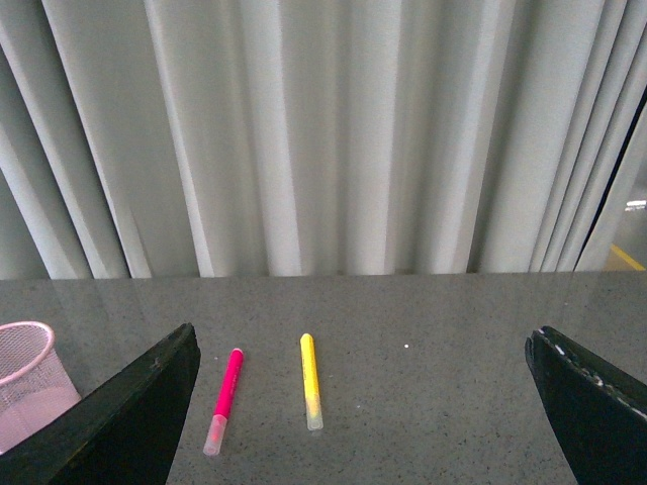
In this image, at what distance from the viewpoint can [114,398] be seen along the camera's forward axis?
7.2cm

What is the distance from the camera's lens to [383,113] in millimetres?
524

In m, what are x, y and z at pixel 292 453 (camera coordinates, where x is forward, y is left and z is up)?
(0.384, 0.030, -0.198)

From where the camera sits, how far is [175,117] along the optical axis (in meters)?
0.53

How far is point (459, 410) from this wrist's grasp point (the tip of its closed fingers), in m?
0.38

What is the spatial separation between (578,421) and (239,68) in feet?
1.90

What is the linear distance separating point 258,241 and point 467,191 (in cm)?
35.2

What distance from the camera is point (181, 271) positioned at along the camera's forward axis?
71.9cm

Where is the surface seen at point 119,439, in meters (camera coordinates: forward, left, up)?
(0.069, 0.035, -0.033)

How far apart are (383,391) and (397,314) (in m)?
0.14

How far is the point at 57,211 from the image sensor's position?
0.60m

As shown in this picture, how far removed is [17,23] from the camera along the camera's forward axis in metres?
0.46

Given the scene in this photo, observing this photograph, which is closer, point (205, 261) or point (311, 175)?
point (311, 175)

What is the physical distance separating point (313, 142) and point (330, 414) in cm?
37.0

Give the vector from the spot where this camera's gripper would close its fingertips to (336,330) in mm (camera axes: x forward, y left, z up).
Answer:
(441, -8, -90)

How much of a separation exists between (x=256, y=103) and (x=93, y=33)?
0.687 feet

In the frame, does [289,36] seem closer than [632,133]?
Yes

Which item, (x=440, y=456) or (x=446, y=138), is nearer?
(x=440, y=456)

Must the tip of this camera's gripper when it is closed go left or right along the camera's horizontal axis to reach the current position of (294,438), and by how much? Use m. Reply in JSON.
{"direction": "left", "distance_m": 0.037}

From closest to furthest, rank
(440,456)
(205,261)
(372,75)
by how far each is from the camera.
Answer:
(440,456)
(372,75)
(205,261)

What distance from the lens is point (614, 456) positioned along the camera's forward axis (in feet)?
0.24

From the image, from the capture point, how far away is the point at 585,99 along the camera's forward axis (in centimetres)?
50.5

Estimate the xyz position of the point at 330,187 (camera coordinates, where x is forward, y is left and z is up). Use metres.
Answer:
(0.648, -0.010, 0.097)

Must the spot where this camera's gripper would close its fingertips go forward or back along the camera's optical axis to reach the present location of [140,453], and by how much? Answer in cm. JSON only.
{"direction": "back", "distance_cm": 2.5}

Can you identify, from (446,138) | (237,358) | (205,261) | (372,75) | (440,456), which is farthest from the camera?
(205,261)

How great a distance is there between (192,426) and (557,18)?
24.25 inches

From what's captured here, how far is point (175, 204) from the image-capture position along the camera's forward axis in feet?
2.15
